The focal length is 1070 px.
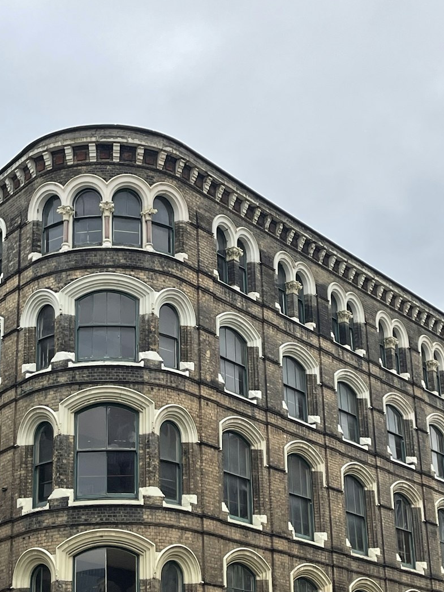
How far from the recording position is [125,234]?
3249cm

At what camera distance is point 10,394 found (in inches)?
1242

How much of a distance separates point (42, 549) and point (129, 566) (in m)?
2.37

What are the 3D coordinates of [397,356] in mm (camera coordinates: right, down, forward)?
(6976, 2408, 42632)

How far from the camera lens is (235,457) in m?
32.5

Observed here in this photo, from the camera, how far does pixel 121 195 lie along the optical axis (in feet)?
108

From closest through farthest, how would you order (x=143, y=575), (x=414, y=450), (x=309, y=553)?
1. (x=143, y=575)
2. (x=309, y=553)
3. (x=414, y=450)

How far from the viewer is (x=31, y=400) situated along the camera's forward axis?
30530 mm

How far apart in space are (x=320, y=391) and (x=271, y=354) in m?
2.85

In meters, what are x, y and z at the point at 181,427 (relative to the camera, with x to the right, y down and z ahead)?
(-1.17, 3.77, 30.74)

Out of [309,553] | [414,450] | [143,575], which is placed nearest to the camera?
[143,575]

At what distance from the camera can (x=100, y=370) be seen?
30.0 m

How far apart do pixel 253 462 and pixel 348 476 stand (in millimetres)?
5476

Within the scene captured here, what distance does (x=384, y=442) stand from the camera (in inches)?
1555

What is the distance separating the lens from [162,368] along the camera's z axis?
3067 cm

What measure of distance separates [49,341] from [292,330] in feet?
30.3

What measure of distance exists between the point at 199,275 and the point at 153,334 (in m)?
3.18

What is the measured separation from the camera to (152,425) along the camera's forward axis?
29.7 metres

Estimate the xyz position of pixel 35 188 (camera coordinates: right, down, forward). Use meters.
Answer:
(-5.82, -3.35, 33.56)

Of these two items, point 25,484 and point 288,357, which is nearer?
point 25,484

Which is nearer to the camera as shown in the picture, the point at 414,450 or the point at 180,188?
the point at 180,188

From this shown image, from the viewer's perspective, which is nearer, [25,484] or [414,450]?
[25,484]

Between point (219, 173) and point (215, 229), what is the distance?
6.44 ft
